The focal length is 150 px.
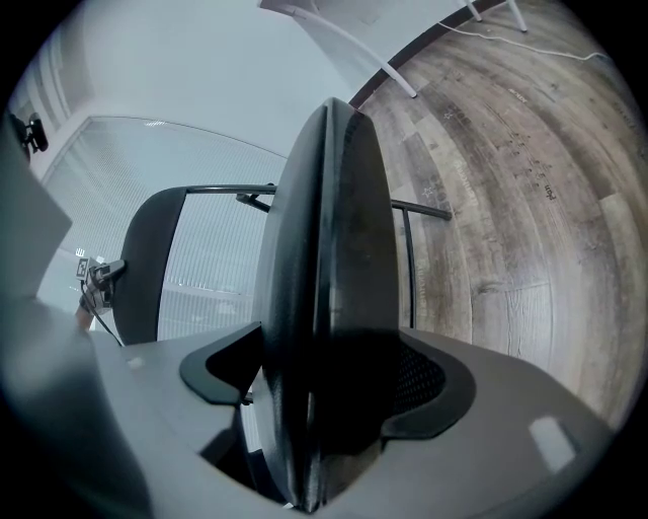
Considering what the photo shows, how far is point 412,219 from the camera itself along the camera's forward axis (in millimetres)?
422

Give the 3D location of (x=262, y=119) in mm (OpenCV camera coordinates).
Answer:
(-488, -1059, 920)

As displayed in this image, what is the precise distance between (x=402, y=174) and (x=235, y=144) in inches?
44.32

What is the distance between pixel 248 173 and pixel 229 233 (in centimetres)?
44.3

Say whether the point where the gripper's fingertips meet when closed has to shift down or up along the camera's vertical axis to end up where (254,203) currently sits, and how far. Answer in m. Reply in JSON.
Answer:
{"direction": "up", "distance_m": 0.175}

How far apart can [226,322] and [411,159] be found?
107.8cm

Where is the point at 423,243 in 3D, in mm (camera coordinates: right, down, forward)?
(280, -25, 382)

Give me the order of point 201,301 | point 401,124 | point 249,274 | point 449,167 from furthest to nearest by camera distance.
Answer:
point 249,274
point 201,301
point 401,124
point 449,167

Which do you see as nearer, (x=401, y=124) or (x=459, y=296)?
(x=459, y=296)

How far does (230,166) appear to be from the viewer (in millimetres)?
827

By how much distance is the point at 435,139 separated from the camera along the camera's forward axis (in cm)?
36.7

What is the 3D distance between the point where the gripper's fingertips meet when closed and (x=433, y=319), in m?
0.372

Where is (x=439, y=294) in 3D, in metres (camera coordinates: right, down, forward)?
(0.291, 0.105, 0.320)

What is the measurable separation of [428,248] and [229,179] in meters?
1.087

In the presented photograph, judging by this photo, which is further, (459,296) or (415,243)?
(415,243)

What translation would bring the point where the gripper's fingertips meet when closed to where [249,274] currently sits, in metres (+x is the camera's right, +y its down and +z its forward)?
(-0.405, 0.066, 0.675)

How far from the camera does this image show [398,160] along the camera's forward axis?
49.7cm

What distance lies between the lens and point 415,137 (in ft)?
1.423

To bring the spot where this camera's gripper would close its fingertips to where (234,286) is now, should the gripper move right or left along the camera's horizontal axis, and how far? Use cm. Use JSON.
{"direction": "left", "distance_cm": 46.9}

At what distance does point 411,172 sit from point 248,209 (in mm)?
855

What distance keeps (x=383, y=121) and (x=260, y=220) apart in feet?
2.865

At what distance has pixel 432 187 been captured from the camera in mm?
375

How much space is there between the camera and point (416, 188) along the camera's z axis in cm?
42.2

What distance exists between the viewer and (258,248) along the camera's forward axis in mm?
833

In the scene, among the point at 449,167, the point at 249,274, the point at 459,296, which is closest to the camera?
the point at 459,296

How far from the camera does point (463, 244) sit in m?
0.292

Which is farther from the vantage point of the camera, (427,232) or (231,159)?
(231,159)
